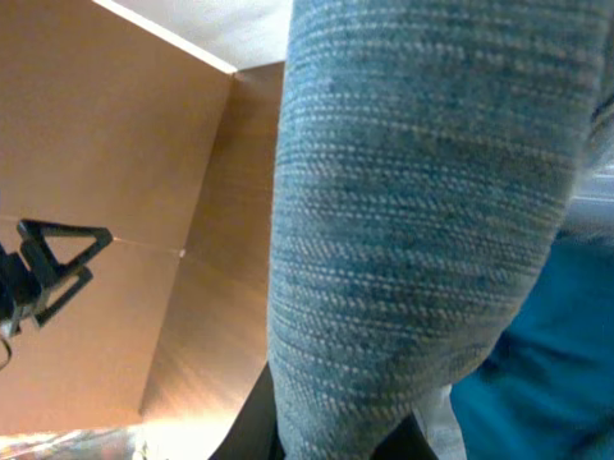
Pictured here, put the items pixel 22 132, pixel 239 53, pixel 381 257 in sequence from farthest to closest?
1. pixel 239 53
2. pixel 22 132
3. pixel 381 257

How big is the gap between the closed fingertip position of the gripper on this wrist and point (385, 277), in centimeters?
4.3

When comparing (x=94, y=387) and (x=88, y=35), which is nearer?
(x=88, y=35)

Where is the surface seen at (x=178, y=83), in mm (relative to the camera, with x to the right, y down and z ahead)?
(-271, -309, 870)

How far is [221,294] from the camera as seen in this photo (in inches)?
30.92

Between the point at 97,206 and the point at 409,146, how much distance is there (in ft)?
2.793

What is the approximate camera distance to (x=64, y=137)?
0.745 meters

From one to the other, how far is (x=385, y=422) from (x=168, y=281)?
925mm

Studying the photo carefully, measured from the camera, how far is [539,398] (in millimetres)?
301

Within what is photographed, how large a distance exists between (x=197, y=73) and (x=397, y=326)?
93.8 cm

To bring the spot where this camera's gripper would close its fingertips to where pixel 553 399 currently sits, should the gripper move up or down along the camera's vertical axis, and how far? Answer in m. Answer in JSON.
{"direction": "down", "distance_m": 0.087}

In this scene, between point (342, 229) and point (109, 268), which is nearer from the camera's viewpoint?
point (342, 229)

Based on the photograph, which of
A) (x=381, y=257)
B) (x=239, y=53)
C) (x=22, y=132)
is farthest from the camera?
(x=239, y=53)

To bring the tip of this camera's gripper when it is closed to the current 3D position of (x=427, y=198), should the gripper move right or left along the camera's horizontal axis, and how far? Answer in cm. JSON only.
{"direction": "right", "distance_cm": 2.0}

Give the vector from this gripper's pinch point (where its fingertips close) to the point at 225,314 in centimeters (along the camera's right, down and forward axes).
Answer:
(-14.8, 12.2, 66.8)

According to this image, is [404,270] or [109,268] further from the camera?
[109,268]

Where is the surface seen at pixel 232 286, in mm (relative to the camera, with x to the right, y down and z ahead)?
(-138, 105, 766)

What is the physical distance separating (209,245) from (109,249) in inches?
7.85

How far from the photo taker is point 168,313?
929mm

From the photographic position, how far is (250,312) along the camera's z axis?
0.710m

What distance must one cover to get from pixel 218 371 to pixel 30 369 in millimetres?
370

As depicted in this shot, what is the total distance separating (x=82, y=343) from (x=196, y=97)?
0.565 m

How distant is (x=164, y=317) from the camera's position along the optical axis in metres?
0.933

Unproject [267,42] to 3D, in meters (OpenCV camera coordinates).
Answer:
(-0.071, -0.342, 0.754)

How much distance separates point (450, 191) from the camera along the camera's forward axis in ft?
0.214

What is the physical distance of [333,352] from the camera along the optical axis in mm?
64

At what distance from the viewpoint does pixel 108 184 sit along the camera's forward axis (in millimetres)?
809
